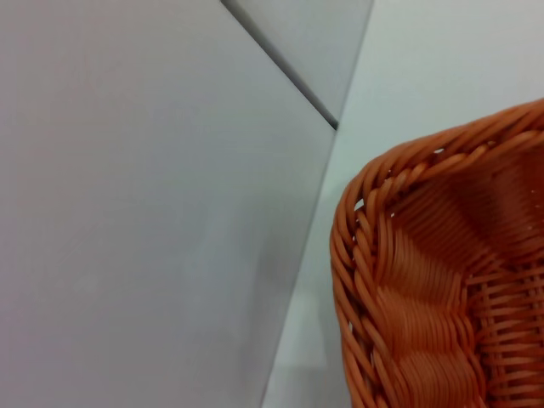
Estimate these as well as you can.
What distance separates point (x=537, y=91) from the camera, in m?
0.243 metres, roughly.

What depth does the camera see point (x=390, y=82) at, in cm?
Its depth is about 27.7 centimetres.

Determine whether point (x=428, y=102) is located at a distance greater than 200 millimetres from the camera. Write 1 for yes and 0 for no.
1

